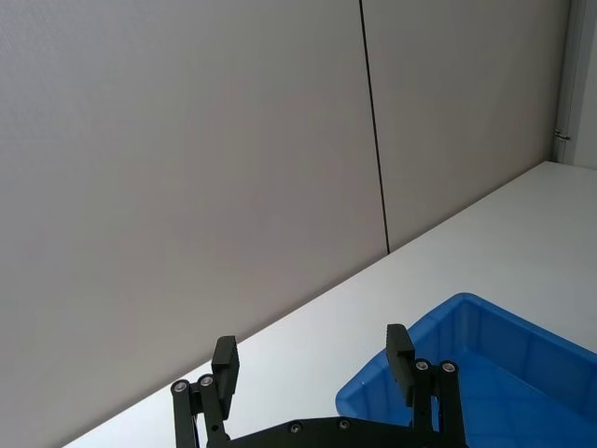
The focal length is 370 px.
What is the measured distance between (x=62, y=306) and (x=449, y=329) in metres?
0.360

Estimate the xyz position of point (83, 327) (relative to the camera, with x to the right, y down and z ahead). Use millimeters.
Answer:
(-209, 105, 352)

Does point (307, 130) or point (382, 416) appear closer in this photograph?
point (382, 416)

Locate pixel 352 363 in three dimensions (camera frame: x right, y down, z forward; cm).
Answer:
(5.6, 15.7, 39.6)

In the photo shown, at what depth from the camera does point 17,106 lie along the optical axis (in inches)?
11.01

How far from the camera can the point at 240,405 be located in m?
0.370

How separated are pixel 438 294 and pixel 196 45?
393mm

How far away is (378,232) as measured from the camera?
53.4cm

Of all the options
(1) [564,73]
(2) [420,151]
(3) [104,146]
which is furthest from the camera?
(1) [564,73]

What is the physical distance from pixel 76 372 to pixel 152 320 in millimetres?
83

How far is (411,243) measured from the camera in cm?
56.5

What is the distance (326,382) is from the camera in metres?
0.381

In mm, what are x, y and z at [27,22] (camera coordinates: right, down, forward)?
(-201, -145, 270)

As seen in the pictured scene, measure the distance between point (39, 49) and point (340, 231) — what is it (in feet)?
1.190

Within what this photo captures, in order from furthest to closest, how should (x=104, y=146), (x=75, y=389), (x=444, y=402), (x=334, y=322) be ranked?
1. (x=334, y=322)
2. (x=75, y=389)
3. (x=104, y=146)
4. (x=444, y=402)

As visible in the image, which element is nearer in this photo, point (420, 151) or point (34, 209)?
point (34, 209)

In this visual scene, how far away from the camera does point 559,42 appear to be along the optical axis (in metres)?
0.623

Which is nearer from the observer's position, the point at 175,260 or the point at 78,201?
the point at 78,201

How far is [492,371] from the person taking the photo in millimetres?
345

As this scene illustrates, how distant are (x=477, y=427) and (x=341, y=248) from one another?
25.6 centimetres

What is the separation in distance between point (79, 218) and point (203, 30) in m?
0.204

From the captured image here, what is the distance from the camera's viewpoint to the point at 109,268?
13.77 inches

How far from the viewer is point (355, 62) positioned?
1.415 ft
